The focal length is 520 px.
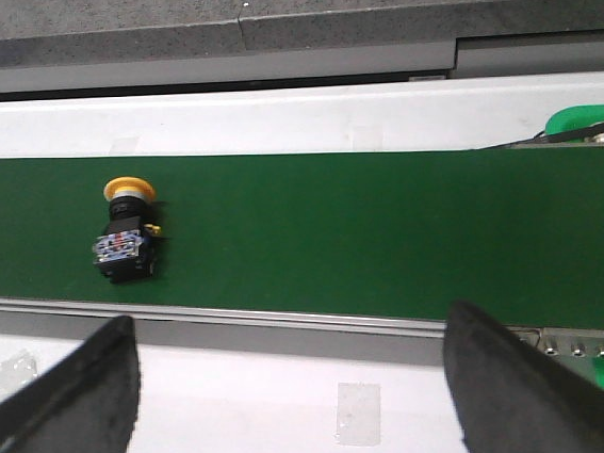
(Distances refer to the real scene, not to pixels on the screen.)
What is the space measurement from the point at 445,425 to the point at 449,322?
0.924ft

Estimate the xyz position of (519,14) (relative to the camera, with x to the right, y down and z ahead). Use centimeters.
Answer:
(19.9, -19.4, 48.3)

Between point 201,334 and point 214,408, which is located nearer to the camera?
point 214,408

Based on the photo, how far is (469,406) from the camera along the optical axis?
0.340 feet

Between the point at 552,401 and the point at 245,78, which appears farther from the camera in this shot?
the point at 245,78

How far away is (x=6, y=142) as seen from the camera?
2.045ft

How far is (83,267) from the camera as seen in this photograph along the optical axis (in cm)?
40.3

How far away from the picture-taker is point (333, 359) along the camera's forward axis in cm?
40.1

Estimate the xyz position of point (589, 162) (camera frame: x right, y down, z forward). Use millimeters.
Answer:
(205, -46, 382)

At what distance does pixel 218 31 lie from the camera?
21.28 inches

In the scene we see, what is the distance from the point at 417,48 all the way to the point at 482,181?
21.6 centimetres

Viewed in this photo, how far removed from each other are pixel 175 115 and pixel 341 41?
20.9 centimetres

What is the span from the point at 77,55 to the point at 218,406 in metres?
0.434

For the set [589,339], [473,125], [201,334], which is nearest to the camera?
[589,339]

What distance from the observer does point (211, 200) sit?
422 mm

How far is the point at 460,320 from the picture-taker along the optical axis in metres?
0.104

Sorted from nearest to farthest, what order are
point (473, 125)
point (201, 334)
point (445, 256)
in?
1. point (445, 256)
2. point (201, 334)
3. point (473, 125)

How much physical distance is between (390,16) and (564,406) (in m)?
0.488

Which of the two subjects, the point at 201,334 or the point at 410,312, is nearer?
the point at 410,312

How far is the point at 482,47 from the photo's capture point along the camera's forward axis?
1.758 ft

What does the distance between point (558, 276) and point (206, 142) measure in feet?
1.213

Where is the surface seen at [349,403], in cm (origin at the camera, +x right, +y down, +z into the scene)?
(3.4, 12.5, 37.9)

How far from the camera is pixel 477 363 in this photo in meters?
0.098
